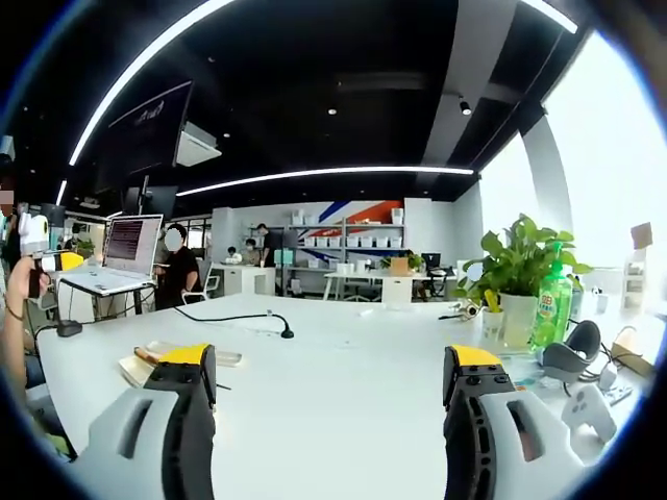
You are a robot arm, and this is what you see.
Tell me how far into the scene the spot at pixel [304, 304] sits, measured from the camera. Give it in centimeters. roughly 103.4cm
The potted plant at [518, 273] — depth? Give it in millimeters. roughly 432mm
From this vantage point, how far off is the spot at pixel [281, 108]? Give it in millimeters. roughly 2481mm
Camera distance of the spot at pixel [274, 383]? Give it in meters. roughly 0.322m
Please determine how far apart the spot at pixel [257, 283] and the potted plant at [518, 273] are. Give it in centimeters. roughly 384.2cm
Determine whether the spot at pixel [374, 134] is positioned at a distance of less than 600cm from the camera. yes
